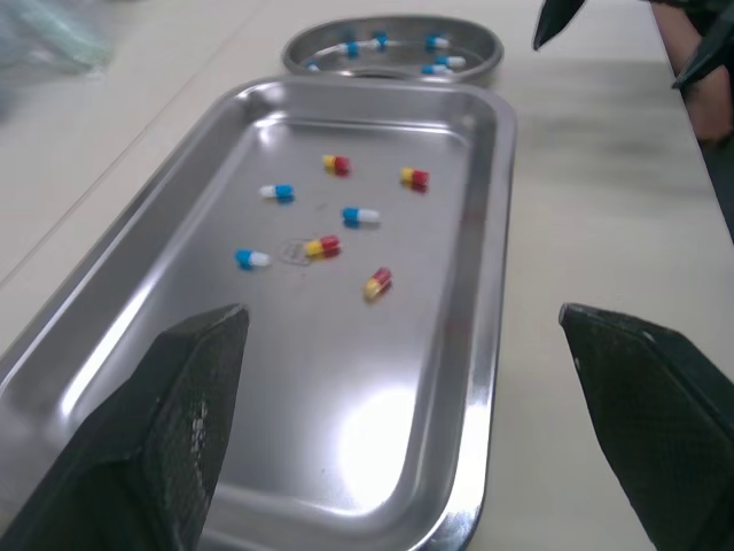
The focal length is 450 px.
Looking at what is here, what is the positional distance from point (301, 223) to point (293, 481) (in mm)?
148

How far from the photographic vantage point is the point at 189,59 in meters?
0.428

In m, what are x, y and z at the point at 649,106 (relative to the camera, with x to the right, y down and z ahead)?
(0.200, -0.121, 0.320)

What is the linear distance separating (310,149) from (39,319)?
0.192 metres

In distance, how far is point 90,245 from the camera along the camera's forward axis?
27.6 centimetres

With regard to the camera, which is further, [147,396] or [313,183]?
[313,183]

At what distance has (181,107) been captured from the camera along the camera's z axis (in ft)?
1.218

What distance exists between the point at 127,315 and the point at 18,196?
163mm

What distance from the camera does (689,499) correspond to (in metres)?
0.064

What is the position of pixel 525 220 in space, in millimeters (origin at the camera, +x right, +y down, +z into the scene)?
(90, -31, 259)

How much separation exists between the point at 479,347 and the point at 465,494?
2.31 inches

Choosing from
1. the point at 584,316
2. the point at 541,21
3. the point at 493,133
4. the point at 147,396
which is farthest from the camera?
the point at 493,133

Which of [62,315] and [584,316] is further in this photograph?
[62,315]

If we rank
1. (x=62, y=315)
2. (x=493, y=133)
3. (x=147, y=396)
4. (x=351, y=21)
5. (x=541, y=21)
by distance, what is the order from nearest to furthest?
(x=147, y=396) < (x=62, y=315) < (x=541, y=21) < (x=493, y=133) < (x=351, y=21)

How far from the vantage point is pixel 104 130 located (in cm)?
35.9

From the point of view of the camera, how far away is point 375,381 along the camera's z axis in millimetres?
204

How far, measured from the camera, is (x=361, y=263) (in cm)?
24.9

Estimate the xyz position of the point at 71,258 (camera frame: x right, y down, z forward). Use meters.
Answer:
(-0.179, -0.010, 0.270)

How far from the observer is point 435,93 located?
1.024 ft

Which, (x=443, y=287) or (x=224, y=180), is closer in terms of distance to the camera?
(x=443, y=287)

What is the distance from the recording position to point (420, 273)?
0.791 feet

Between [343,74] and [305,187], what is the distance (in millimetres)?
144

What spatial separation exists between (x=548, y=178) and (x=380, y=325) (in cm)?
14.7
